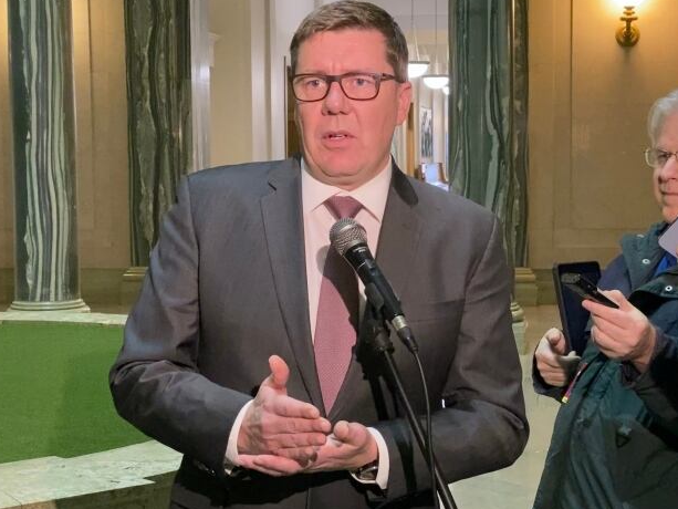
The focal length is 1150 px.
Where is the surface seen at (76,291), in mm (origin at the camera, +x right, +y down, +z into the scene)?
(-2072, 293, 9123)

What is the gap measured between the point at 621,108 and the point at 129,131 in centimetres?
512

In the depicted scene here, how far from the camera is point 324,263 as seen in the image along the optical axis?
2153 millimetres

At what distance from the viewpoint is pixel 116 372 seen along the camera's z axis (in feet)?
6.87

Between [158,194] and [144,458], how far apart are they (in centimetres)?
855

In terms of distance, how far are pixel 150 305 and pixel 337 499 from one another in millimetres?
490

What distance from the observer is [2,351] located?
6032mm

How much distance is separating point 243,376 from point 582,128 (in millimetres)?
10441

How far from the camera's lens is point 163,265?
213cm

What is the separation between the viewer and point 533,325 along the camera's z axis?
10226 millimetres

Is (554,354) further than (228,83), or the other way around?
(228,83)

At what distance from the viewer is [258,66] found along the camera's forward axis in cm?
1493

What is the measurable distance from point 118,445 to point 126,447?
248mm

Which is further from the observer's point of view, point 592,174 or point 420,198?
point 592,174

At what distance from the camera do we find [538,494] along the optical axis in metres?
2.67

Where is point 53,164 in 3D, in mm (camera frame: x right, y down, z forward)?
(-2189, -691, 8867)

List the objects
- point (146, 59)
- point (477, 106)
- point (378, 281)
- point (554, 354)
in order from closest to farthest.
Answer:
point (378, 281) → point (554, 354) → point (477, 106) → point (146, 59)

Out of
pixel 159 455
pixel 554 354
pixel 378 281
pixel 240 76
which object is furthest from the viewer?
pixel 240 76

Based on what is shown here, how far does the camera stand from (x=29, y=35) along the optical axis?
8.82 metres

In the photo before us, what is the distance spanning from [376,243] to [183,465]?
55 cm

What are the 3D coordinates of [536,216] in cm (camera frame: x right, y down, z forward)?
(210, -41, 1215)

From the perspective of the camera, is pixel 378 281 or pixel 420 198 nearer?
pixel 378 281

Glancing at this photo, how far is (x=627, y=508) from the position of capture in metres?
2.49
